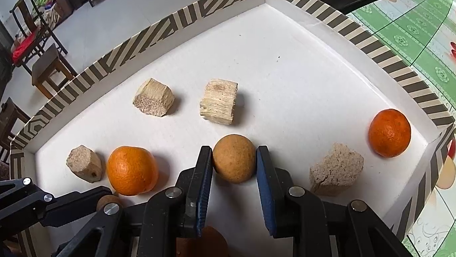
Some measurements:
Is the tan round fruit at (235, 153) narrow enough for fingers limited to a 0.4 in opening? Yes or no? No
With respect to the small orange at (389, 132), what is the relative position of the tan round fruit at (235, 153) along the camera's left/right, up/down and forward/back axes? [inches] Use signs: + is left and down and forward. (3.8, 0.3, 0.3)
